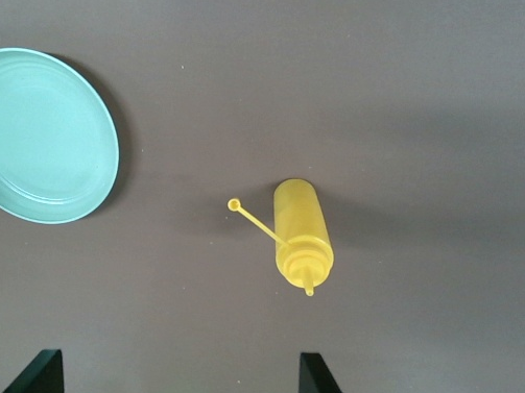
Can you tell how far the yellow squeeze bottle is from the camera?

approximately 0.323 m

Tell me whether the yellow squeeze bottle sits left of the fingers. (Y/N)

N

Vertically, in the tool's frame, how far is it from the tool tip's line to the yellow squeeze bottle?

0.009 m up

